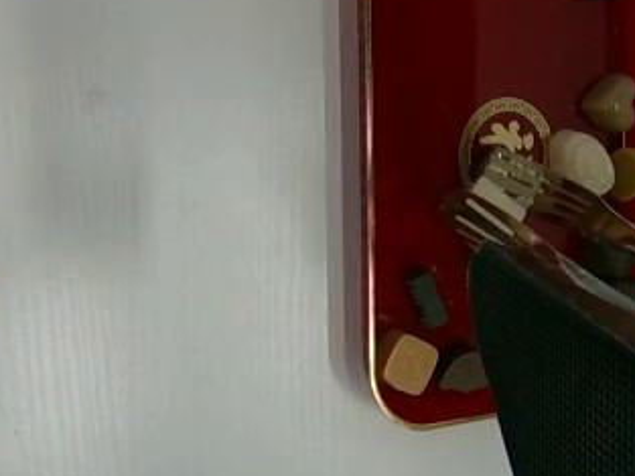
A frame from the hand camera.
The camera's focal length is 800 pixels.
**Question:** Depth order question: does pixel 528,33 come after pixel 69,385 going away from the camera? Yes or no?
**Answer:** yes

**Question:** Work out how far pixel 441,361 is from pixel 528,33. (in inches)
**Answer:** Looks like 6.4 inches.

**Question:** At what distance from the camera does pixel 516,454 appear (inches)?
**Answer:** Somewhere near 5.3 inches.

**Question:** Looking at this photo, what's the depth of pixel 402,353 (inches)?
**Answer:** 14.3 inches.

**Question:** Between pixel 485,258 and pixel 187,49, which is at greater depth?
**Answer:** I think pixel 187,49.

**Question:** Please determine how far apart pixel 187,49 and pixel 485,258 are. (in inches)
**Answer:** The distance is about 8.1 inches.

